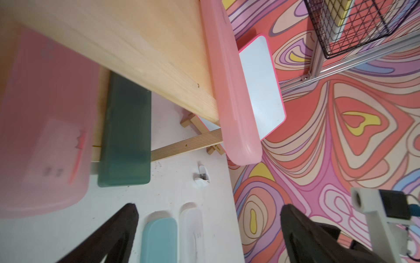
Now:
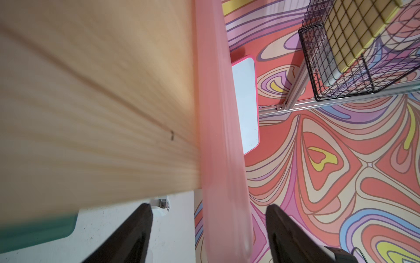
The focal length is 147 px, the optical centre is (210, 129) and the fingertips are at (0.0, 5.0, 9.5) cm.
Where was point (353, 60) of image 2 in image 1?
[344, 13]
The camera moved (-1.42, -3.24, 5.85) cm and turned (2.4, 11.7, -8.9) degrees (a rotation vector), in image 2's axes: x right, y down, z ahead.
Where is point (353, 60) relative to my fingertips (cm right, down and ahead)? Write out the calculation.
In image 1: (344, 13)
Lens distortion: small
With the camera's turn undone = (344, 13) rotated by (-2.4, -11.7, 8.9) degrees = (307, 55)
Disparity in x = 307 - 353 = -46 px
Pixels from centre = 307 - 210 = 97 px
Depth = (focal length · move right - pixels from centre · move ahead) / disparity = (147 · (-1.42) - 97 · 5.85) / (-46) = (-208.74 - 567.45) / (-46) = -776.19 / (-46) = 16.9 cm
Right of the camera ≈ 16.5 cm
Down from the camera ≈ -7.4 cm
Offset = (right, down, depth) - fingertips = (16.5, -7.4, 16.9) - (0.0, 5.0, 9.5) = (16.5, -12.4, 7.4) cm
Between the fingers? no
